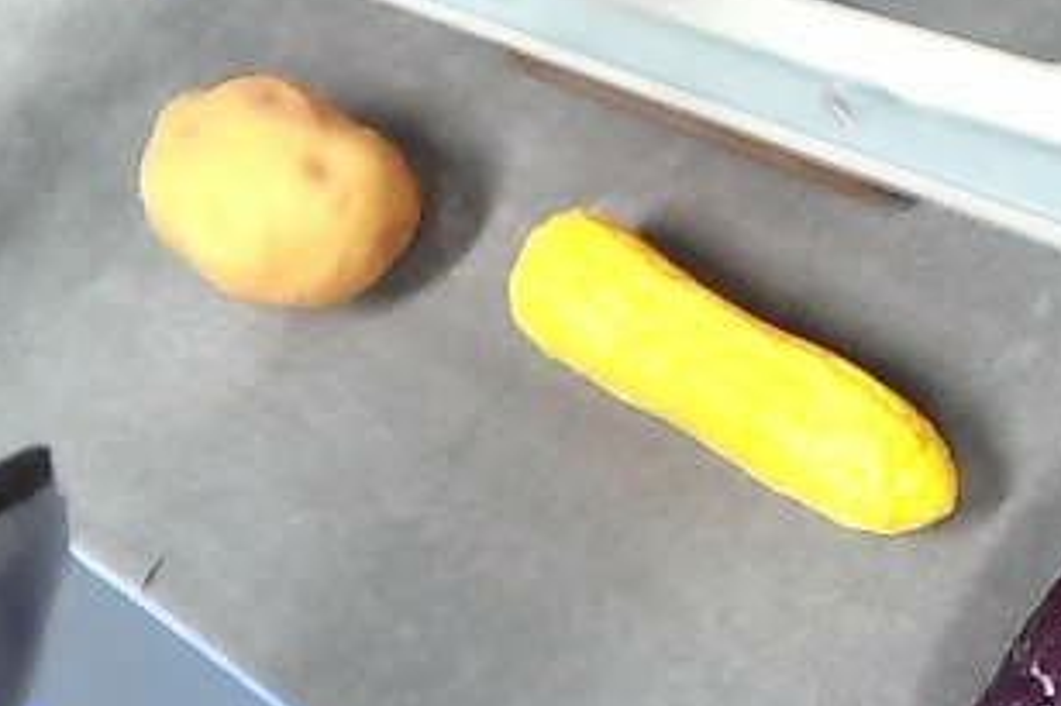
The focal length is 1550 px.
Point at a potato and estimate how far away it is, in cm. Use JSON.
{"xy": [284, 194], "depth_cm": 43.3}
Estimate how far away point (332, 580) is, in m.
0.426
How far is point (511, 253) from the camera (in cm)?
45.5
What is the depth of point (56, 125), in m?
0.569
